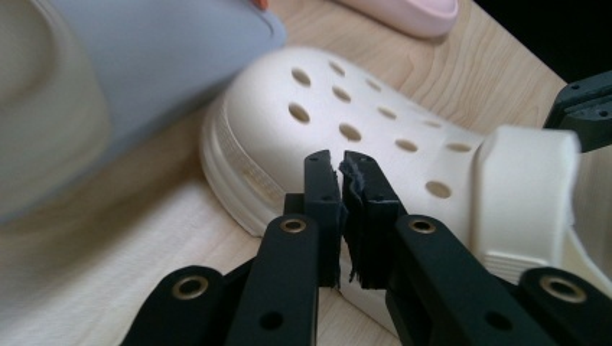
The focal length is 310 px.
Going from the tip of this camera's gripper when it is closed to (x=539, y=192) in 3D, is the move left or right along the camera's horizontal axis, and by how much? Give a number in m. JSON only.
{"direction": "right", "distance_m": 0.074}

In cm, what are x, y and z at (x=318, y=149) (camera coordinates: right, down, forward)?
(0.4, -0.9, 11.3)

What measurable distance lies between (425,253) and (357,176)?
0.102ft

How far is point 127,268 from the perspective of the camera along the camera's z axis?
0.449ft

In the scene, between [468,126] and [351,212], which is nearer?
[351,212]

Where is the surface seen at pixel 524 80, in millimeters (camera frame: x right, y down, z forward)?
(248, -106, 352)

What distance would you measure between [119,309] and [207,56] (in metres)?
0.144

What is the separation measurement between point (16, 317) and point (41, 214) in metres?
0.041

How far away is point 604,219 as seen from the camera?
0.285 meters

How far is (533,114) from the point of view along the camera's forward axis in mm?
324

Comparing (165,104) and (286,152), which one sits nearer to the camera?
(286,152)

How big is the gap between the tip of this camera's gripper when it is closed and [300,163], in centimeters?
1.3

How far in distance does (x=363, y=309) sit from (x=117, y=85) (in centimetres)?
17.4

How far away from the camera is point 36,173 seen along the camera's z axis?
10.7cm

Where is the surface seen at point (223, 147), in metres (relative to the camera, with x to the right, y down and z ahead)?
(-0.037, -0.011, 0.140)

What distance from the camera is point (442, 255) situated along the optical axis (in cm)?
6.1

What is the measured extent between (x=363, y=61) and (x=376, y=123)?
5.93 inches

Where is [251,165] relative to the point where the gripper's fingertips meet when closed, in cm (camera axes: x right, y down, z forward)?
(-3.1, -0.5, 1.3)

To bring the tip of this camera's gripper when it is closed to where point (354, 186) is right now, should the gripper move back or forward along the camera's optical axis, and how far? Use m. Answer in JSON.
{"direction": "back", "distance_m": 0.025}

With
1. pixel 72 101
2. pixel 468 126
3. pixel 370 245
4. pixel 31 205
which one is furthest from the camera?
pixel 468 126

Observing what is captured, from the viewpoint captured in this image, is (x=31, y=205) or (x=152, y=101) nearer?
(x=31, y=205)

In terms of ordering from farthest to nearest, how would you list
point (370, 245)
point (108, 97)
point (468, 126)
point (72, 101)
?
point (468, 126) > point (108, 97) > point (72, 101) > point (370, 245)

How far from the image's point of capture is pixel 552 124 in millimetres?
146

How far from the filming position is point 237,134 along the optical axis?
12.6cm

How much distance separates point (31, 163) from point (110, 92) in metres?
0.071

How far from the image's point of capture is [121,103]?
0.161 metres

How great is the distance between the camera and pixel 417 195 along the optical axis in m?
0.108
